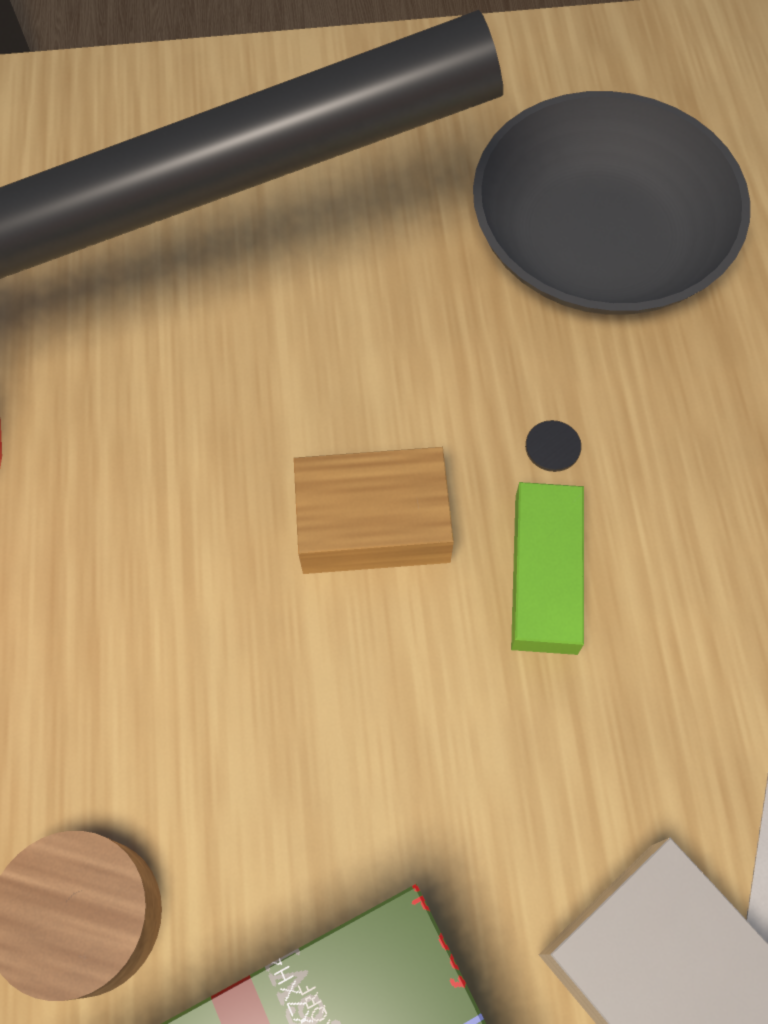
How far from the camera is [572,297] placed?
0.347 metres

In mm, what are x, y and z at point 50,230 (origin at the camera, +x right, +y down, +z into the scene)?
(-87, -74, 269)

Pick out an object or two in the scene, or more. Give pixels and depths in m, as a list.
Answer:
- block [548,569]: 0.321 m
- cylinder [76,916]: 0.273 m

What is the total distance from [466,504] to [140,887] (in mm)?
154

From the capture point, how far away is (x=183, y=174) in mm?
266

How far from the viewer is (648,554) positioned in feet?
1.102

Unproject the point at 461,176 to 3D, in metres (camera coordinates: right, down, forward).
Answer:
(0.030, -0.130, 0.399)

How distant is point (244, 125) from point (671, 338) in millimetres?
178

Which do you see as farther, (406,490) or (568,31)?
(568,31)

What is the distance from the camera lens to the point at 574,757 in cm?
31.0

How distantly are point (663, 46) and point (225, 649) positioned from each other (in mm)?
305

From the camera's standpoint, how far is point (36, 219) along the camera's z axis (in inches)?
10.53

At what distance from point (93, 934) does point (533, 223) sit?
280 mm

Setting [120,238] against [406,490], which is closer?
[406,490]

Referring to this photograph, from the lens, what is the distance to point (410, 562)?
331 mm

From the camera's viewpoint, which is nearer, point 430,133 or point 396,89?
point 396,89

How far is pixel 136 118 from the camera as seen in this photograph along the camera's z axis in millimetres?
411

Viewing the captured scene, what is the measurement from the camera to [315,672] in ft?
1.053
